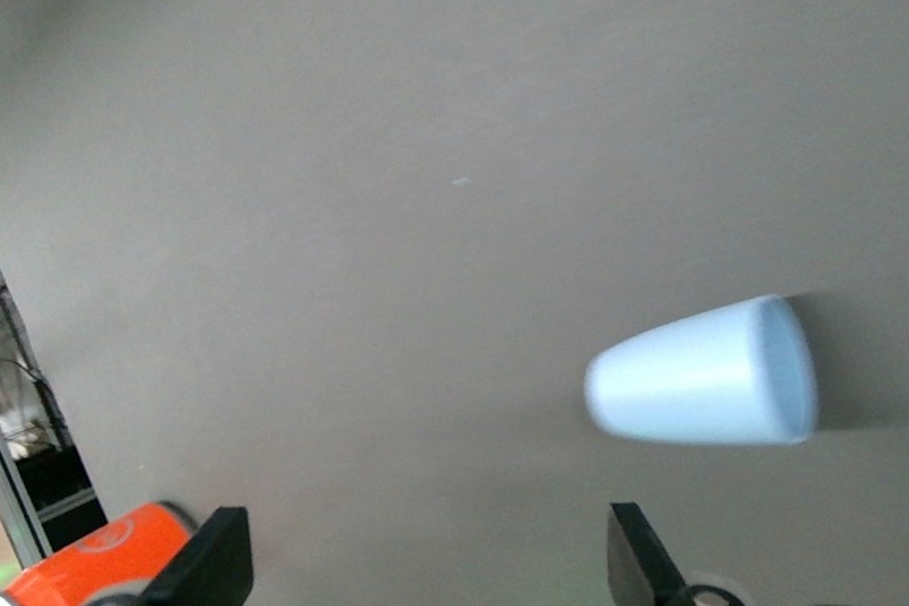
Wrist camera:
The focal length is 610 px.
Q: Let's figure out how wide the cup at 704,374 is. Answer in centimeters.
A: about 7.0 cm
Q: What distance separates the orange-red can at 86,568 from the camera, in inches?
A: about 29.2 in
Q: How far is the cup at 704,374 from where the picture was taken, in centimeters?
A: about 31.1 cm
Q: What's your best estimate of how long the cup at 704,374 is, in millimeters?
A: about 123 mm
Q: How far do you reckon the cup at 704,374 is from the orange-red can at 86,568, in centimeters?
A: about 78.4 cm
